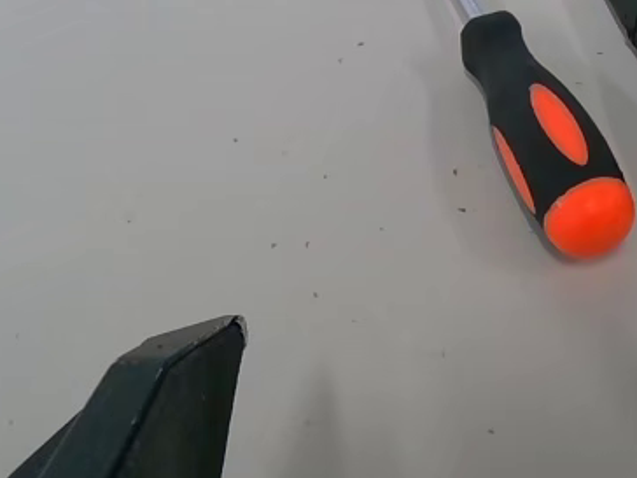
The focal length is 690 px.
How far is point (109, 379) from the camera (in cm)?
7.4
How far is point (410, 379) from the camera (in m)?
0.160
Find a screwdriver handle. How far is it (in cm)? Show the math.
Position in the image: (567, 181)
Opposite edges: (500, 155), (586, 112)
Apparent size = √((586 - 500)² + (155 - 112)²) = 96 px
Actual size ≈ 2.3 cm
Distance from the camera = focal length · actual size / apparent size = 690 · 2.3 / 96 = 16.5 cm
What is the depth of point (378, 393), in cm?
15.9
